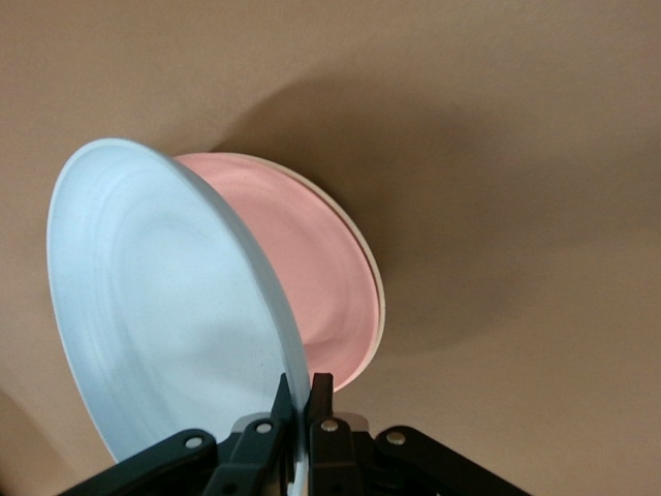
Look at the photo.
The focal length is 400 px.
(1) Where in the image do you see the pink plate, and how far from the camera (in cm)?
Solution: <310, 279>, 26.4 centimetres
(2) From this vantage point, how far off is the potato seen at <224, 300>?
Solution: Potato not visible
